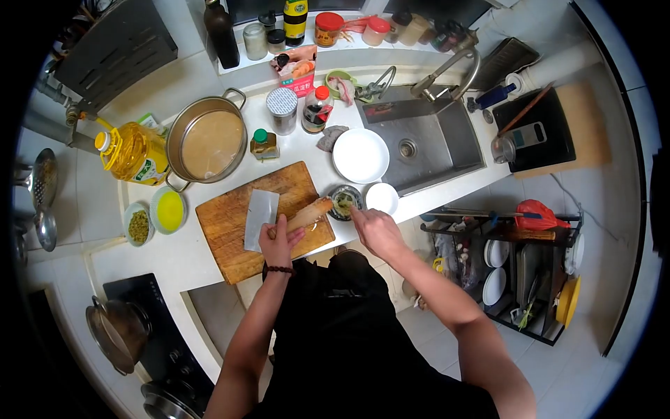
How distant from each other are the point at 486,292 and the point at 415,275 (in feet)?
3.30

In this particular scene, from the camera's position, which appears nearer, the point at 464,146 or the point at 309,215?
the point at 309,215

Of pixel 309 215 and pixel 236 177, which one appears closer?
pixel 309 215

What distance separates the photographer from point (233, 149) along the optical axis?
63.6 cm

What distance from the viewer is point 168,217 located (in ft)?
1.75

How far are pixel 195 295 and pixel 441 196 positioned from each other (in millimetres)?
1083

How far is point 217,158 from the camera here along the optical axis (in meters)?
0.63

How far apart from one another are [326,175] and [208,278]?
527 mm

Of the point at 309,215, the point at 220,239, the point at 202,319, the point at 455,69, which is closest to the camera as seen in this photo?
the point at 309,215

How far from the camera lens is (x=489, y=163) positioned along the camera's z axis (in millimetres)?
857

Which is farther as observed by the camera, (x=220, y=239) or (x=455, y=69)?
(x=455, y=69)

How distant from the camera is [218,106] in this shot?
573mm

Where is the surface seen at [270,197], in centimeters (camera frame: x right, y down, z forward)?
(-21.2, -2.3, 62.5)

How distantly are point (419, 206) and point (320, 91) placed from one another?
1.729ft

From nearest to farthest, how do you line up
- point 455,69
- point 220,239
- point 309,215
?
point 309,215, point 220,239, point 455,69

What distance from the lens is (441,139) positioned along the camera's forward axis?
3.454 ft

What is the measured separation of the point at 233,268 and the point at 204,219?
180 millimetres

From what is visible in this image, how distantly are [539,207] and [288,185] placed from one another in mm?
1116

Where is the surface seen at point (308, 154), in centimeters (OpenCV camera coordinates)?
(-10.2, -16.4, 68.0)

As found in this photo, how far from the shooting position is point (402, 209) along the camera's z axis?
2.452ft

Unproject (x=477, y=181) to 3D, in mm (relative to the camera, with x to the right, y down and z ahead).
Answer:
(619, -104, 825)

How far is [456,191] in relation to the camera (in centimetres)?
79.2

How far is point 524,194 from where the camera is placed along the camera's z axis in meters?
0.94
